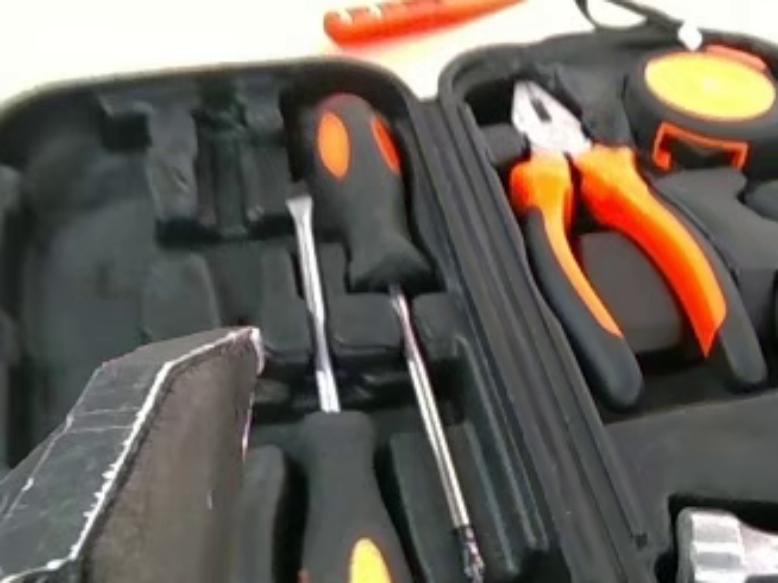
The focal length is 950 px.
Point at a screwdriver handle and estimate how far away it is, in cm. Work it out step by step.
Pixel: (355, 158)
Endpoints: (322, 203), (401, 182)
Span in the image = sqrt((401 - 322)**2 + (203 - 182)**2) = 82 px
Real span ~ 2.5 cm
Distance = focal length * real span / span in the image = 950 * 2.5 / 82 = 29.0 cm
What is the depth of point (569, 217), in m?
0.295
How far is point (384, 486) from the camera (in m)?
0.230
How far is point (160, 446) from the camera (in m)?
0.071
